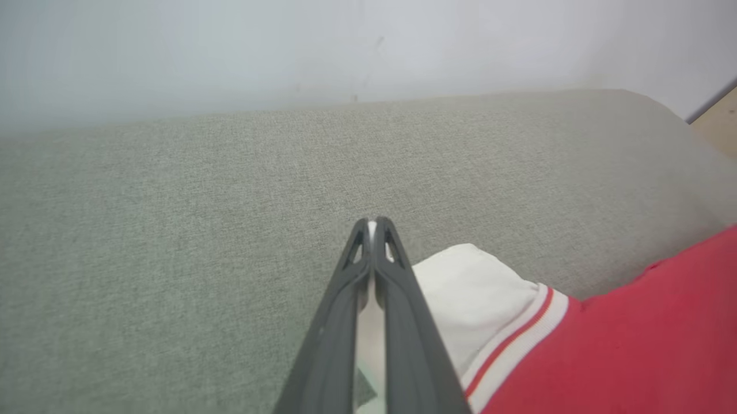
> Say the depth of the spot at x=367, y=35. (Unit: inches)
14.1 in.
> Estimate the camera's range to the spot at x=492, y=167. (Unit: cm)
24.4 cm.
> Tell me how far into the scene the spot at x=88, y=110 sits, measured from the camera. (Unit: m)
0.308 m.
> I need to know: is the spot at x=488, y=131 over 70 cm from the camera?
No.
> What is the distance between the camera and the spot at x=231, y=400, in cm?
11.9 cm.
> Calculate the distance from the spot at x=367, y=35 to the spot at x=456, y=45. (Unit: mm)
148 mm.
